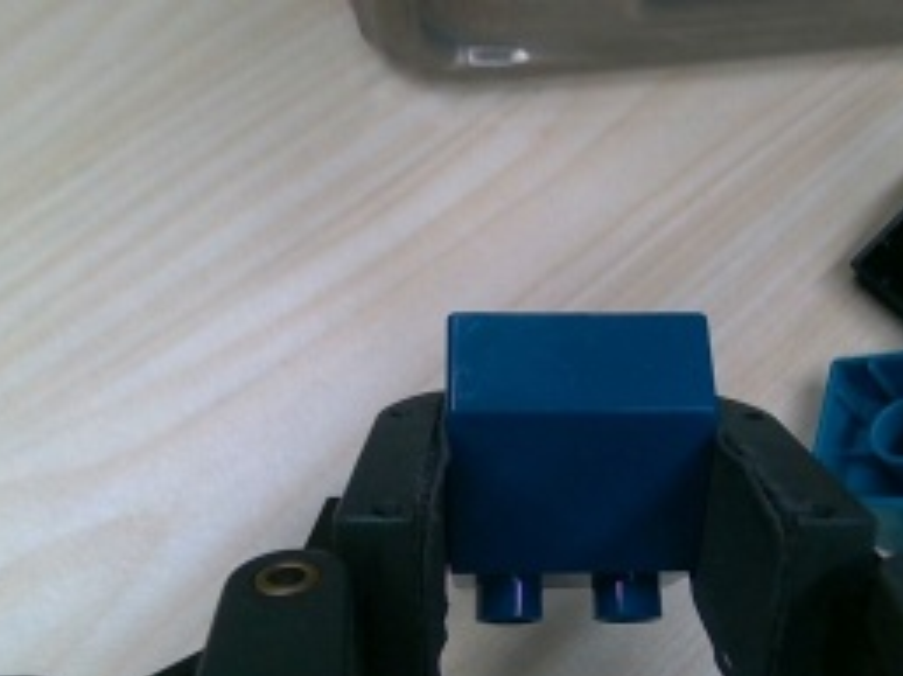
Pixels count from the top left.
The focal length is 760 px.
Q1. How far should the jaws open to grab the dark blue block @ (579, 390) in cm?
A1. 3.2 centimeters.

